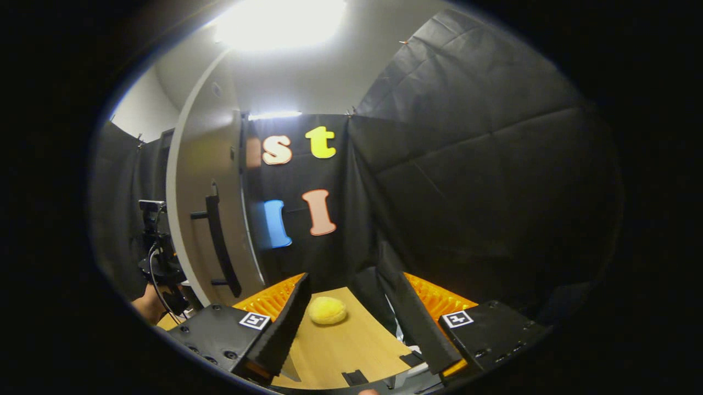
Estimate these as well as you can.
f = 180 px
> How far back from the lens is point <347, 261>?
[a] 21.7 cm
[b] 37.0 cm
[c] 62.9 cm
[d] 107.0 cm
d
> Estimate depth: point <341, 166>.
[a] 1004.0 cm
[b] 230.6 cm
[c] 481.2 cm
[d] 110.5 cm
d
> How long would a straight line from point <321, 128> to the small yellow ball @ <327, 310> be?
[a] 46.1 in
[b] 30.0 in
a
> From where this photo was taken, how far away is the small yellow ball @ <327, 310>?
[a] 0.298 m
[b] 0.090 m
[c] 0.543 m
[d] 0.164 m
c
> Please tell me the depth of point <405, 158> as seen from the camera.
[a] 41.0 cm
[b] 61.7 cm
b
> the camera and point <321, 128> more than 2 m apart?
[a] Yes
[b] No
b
